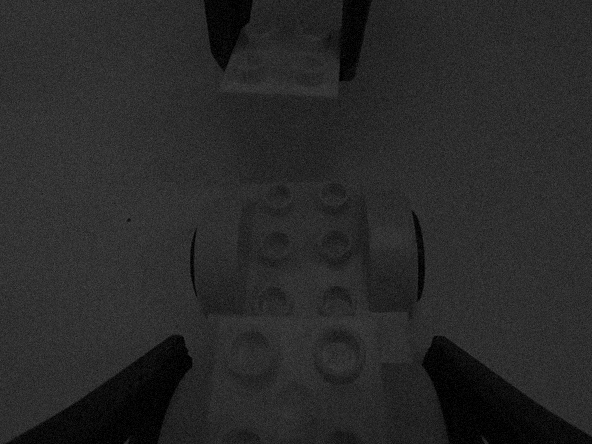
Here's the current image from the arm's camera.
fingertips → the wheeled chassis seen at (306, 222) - 37 millimetres
